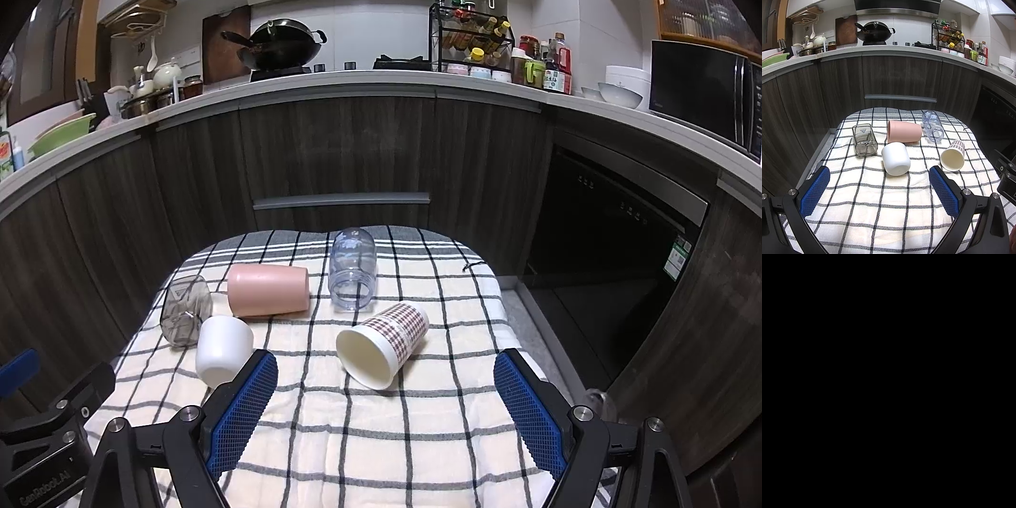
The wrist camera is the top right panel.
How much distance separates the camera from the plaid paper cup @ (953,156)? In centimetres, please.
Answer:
28.6 centimetres
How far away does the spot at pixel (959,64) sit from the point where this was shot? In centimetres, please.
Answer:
72.1 centimetres
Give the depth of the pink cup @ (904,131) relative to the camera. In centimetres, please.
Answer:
36.2 centimetres
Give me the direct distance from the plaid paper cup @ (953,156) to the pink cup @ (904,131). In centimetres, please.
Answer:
16.2 centimetres
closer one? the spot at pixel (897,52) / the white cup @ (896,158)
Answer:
the white cup @ (896,158)
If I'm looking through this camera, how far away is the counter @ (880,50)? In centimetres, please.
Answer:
69.3 centimetres
